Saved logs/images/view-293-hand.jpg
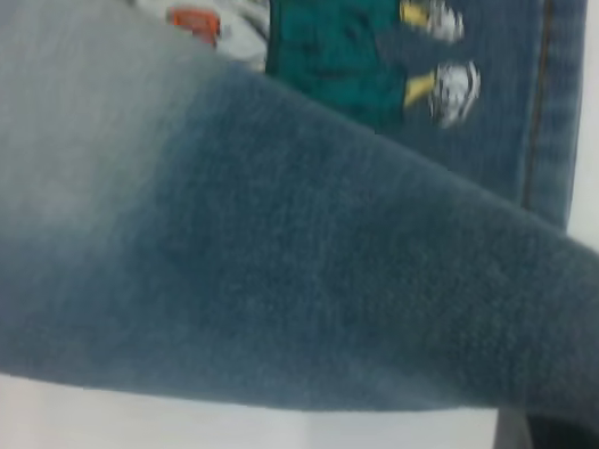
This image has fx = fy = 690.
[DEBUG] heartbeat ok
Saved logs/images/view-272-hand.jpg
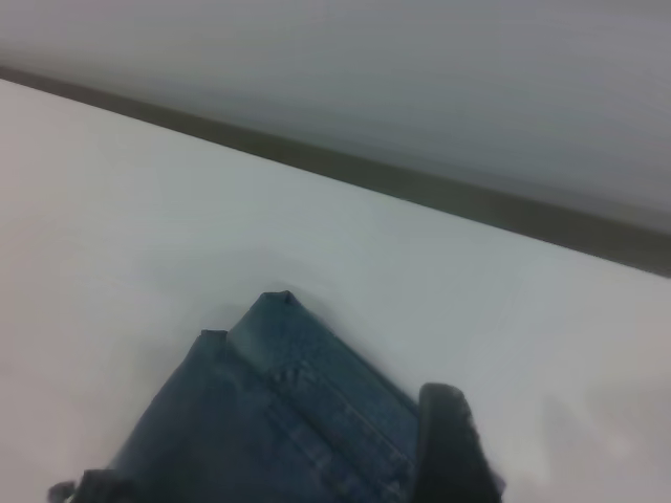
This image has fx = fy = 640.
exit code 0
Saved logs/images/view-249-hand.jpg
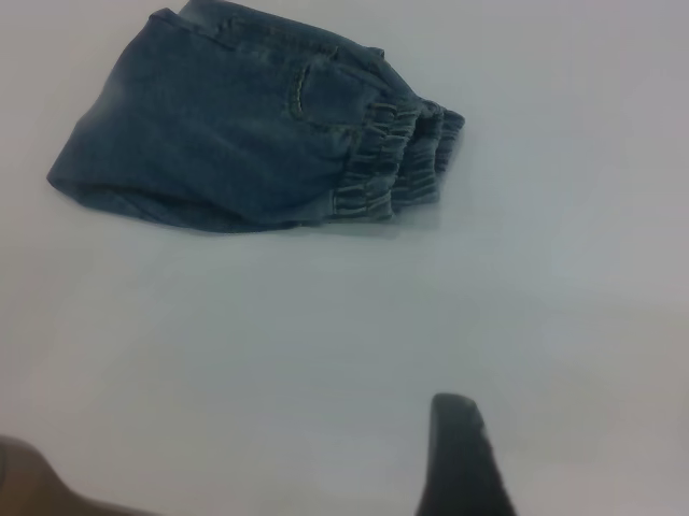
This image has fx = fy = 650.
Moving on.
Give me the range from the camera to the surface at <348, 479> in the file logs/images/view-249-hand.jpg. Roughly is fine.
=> 401 mm
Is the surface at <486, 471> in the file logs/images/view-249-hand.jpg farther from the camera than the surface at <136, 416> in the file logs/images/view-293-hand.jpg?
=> No
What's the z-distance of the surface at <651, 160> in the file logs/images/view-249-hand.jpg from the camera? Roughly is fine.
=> 541 mm
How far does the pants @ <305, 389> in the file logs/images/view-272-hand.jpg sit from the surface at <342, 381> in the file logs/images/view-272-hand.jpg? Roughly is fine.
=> 26 mm
